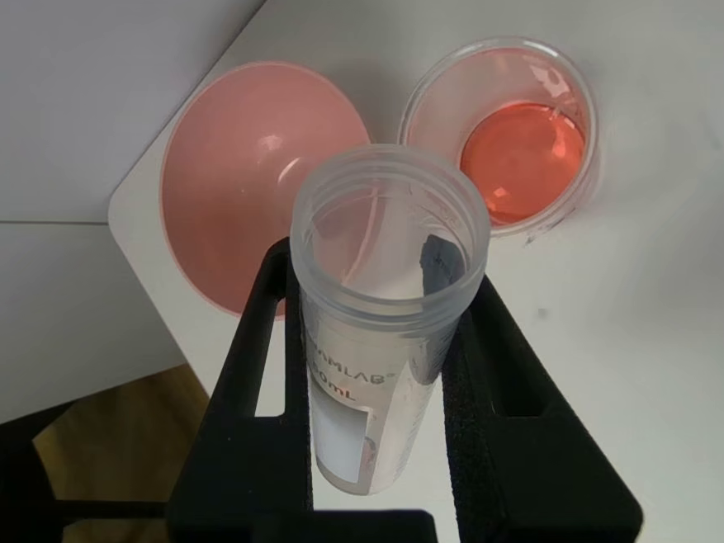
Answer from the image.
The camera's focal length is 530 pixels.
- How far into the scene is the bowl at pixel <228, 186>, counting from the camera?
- Roughly 36.7 centimetres.
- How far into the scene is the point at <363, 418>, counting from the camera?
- Roughly 11.9 centimetres.
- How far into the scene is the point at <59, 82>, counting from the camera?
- Roughly 32.3 centimetres.
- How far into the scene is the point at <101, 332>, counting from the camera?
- Roughly 67.1 centimetres.
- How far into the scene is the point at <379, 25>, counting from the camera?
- Roughly 35.0 centimetres.
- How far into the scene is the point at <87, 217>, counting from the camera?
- Roughly 45.3 centimetres.
